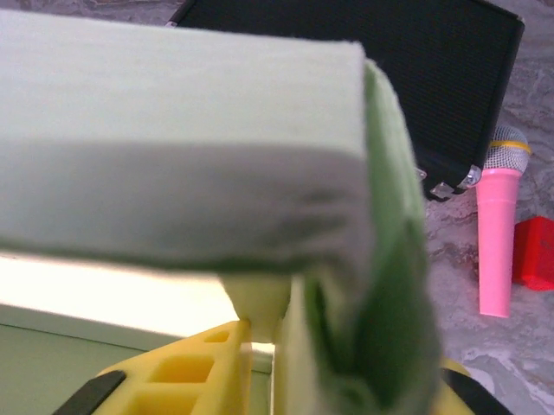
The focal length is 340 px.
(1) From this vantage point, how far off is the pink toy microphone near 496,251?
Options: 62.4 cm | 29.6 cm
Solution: 29.6 cm
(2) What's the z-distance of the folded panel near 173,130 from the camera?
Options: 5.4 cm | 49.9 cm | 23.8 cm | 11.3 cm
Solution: 5.4 cm
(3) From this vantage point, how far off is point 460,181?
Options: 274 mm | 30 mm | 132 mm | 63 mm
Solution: 274 mm
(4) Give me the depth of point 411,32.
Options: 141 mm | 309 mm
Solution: 309 mm
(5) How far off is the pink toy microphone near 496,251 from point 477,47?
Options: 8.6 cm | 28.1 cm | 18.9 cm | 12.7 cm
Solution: 18.9 cm
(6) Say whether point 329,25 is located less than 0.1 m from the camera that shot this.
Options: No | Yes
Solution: No
